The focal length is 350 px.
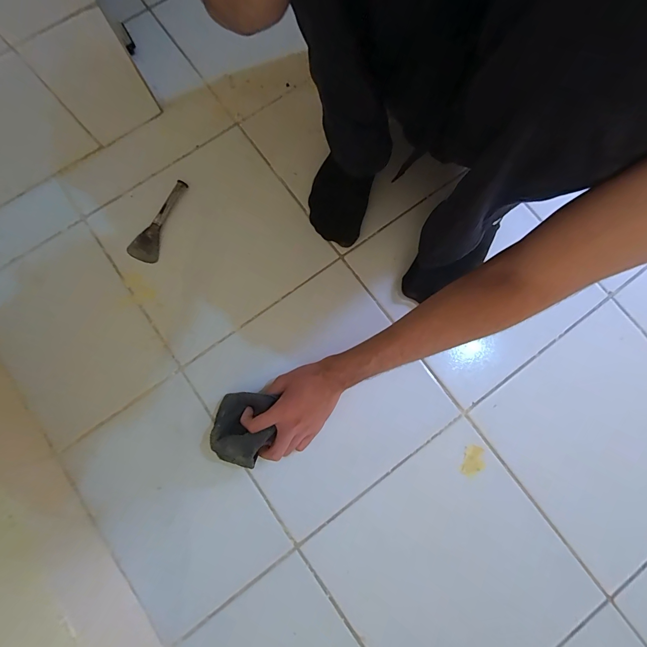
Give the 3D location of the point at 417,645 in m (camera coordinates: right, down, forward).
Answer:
(0.125, 0.428, 0.468)

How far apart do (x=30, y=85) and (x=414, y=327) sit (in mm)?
587

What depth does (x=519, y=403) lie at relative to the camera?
0.65 meters

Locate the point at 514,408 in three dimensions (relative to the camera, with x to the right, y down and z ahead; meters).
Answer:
(0.353, 0.158, 0.650)

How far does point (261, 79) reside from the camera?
611 millimetres

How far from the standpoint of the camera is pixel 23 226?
556 millimetres

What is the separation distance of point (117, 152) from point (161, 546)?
0.61 meters

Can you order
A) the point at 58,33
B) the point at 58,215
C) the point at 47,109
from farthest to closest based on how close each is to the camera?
1. the point at 58,215
2. the point at 47,109
3. the point at 58,33

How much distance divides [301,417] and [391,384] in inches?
6.02

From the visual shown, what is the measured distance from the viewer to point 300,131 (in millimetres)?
594

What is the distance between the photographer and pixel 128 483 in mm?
480

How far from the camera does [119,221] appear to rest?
0.56 metres

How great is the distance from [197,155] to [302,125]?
0.18 m

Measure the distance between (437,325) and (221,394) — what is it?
0.32m

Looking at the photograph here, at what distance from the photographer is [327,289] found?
0.55 metres

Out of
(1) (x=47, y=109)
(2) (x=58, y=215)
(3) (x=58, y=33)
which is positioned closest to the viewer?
(3) (x=58, y=33)

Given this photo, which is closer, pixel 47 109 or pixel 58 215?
pixel 47 109

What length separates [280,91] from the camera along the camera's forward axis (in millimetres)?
607

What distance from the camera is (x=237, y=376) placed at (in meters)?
0.52

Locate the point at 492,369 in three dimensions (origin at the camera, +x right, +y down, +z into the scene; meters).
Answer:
(0.251, 0.069, 0.523)

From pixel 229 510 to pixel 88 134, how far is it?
61.1 centimetres

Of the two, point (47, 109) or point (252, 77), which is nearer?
point (47, 109)
